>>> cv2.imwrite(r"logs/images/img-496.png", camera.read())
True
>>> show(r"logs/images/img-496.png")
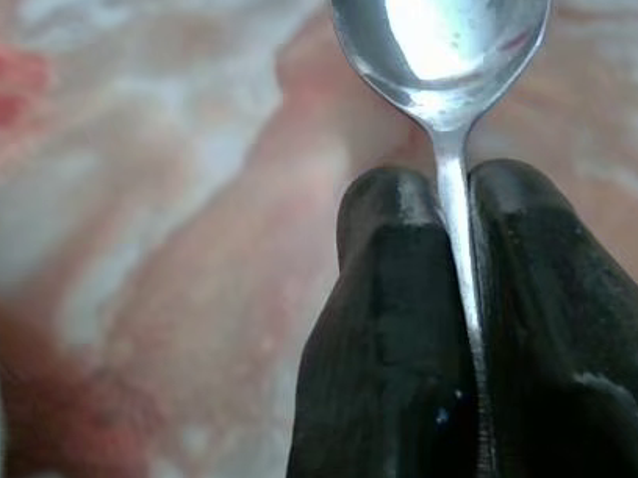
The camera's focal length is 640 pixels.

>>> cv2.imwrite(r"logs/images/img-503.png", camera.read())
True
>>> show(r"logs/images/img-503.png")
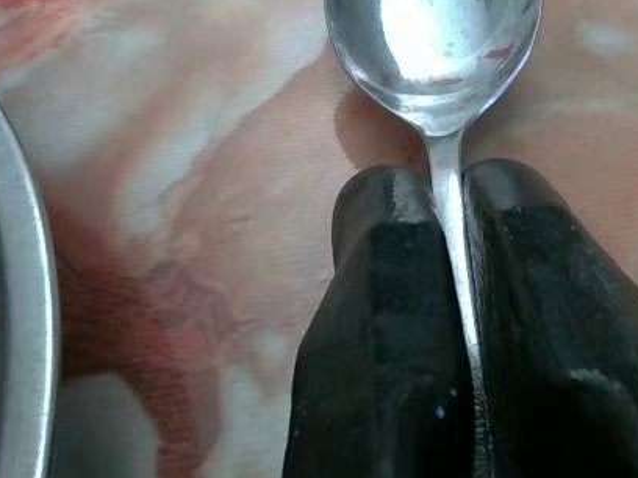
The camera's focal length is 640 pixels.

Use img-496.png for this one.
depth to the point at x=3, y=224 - 6.6 inches
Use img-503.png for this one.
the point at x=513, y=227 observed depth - 2.8 inches
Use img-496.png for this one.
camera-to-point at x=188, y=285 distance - 6.1 inches
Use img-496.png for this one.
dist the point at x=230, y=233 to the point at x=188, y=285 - 0.7 inches
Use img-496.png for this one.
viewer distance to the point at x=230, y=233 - 6.4 inches
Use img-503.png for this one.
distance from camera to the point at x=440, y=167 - 4.3 inches
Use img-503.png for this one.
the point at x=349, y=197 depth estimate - 3.7 inches
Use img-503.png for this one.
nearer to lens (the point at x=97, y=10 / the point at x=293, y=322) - the point at x=293, y=322
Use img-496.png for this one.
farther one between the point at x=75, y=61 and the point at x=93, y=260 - the point at x=75, y=61
